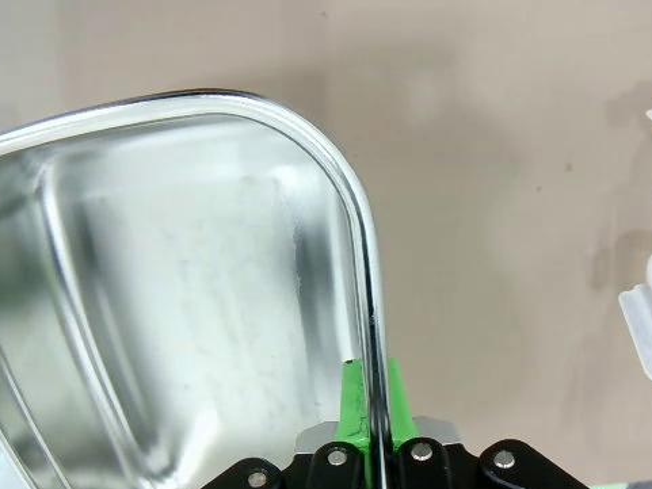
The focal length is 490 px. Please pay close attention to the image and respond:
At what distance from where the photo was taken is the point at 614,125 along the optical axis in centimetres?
29.8

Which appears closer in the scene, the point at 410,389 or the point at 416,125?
the point at 416,125

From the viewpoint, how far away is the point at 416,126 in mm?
320

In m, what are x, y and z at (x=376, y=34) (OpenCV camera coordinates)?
(0.031, -0.139, 0.306)

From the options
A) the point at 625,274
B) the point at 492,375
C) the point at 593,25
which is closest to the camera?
the point at 593,25

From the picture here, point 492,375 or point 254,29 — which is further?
point 492,375

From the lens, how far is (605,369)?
0.35 meters

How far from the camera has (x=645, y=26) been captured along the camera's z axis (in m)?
0.27

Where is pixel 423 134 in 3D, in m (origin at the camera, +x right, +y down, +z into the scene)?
(0.064, -0.074, 0.321)

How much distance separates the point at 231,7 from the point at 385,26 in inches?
4.21

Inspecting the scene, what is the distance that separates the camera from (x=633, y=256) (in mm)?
321

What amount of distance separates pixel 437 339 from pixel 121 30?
1.098ft

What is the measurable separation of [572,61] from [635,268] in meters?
0.16

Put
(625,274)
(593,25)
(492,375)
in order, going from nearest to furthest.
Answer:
(593,25)
(625,274)
(492,375)

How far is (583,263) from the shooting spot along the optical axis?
0.33 meters

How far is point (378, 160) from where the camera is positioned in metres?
0.33

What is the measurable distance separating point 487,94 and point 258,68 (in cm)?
15.5

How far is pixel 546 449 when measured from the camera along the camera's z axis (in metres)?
0.38

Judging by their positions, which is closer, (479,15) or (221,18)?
(479,15)

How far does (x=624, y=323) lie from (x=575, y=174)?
129 millimetres

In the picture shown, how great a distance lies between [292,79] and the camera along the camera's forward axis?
322 mm

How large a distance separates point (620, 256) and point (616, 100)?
0.381 ft

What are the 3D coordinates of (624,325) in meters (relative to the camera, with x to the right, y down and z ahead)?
(0.235, 0.061, 0.336)
